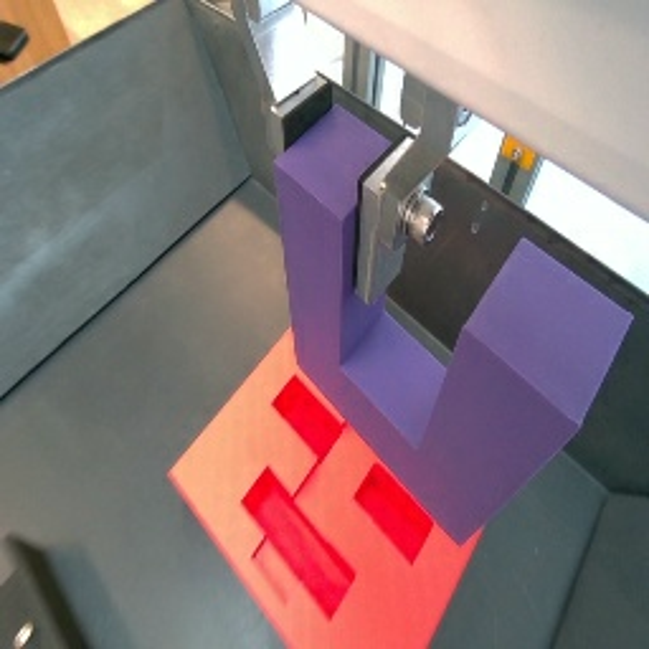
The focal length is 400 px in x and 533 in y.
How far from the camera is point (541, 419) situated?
9.5 cm

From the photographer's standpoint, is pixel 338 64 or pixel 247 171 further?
pixel 247 171

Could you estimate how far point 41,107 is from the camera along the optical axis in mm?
459

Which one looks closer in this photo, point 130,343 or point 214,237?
point 130,343

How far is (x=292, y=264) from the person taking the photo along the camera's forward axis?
0.501ft

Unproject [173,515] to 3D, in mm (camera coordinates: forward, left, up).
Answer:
(391, 143, -143)

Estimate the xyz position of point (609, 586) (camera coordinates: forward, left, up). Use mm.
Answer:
(340, -253, -171)

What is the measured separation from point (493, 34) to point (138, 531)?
0.42 m

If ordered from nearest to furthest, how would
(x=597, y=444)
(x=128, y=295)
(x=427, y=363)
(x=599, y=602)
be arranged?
(x=427, y=363), (x=599, y=602), (x=597, y=444), (x=128, y=295)

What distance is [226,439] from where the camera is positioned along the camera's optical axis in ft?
1.21

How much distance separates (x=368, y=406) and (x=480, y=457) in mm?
55

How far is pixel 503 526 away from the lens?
38.5 centimetres

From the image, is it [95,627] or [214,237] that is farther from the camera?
[214,237]

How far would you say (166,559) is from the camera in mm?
374

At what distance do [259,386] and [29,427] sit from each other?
0.27 metres

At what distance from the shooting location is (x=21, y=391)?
1.474 ft

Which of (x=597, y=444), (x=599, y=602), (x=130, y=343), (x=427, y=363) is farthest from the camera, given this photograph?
(x=130, y=343)

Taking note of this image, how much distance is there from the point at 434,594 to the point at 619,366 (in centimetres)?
22.2

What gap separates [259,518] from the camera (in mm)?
380

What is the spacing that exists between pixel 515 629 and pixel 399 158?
0.37m

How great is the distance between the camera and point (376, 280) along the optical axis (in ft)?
0.45

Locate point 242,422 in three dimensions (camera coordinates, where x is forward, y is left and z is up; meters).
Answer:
(0.376, 0.071, -0.070)

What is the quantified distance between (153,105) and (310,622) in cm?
49.7
